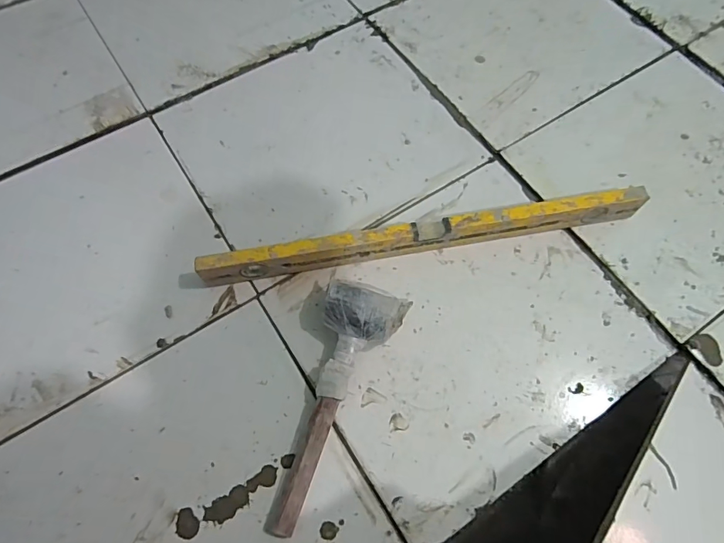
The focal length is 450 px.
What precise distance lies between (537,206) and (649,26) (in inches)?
19.25

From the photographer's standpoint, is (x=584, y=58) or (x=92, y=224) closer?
(x=92, y=224)

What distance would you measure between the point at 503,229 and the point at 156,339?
461 millimetres

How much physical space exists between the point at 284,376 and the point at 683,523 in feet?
1.365

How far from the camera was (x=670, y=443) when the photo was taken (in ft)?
1.410

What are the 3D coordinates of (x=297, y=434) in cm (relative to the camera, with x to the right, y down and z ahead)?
(-7.3, 18.5, 50.9)

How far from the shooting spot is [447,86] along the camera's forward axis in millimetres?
726

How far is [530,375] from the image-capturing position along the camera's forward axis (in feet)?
1.777

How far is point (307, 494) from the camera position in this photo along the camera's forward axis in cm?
48.4

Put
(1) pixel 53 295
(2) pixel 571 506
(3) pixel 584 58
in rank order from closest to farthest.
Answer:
1. (2) pixel 571 506
2. (1) pixel 53 295
3. (3) pixel 584 58

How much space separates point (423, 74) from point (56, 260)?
610mm

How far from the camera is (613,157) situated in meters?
0.672

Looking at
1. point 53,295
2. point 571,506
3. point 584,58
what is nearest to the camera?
point 571,506

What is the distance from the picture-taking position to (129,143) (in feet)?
2.242

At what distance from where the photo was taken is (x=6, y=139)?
27.02 inches

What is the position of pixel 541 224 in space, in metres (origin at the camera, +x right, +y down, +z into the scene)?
(0.234, -0.062, 0.585)

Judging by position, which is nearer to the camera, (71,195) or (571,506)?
(571,506)

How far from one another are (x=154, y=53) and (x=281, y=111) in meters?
0.252

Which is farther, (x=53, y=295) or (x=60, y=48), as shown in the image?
(x=60, y=48)

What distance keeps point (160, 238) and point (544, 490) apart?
0.567 meters

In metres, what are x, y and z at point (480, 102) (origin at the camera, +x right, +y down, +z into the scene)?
(0.189, -0.270, 0.714)

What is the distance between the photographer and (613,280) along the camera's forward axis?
596 millimetres

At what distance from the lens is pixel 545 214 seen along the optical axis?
57.6 centimetres
